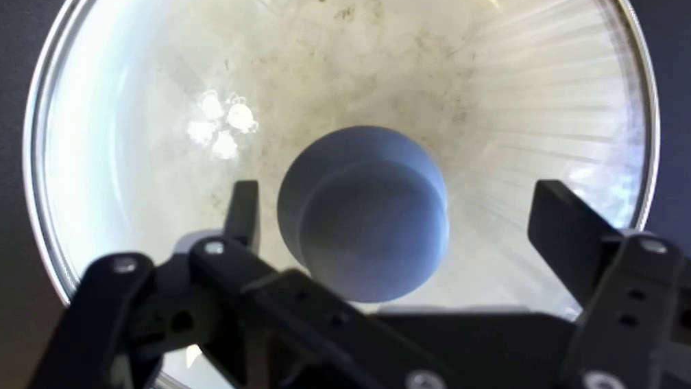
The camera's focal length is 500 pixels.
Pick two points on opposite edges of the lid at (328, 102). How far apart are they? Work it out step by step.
Actual size ~ 25.7 cm
Edge pixels: (30, 95), (656, 111)
Size in pixels = sqrt((656 - 30)**2 + (111 - 95)**2) = 626 px
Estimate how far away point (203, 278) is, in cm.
10.9
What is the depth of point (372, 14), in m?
0.27
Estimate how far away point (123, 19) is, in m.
0.22
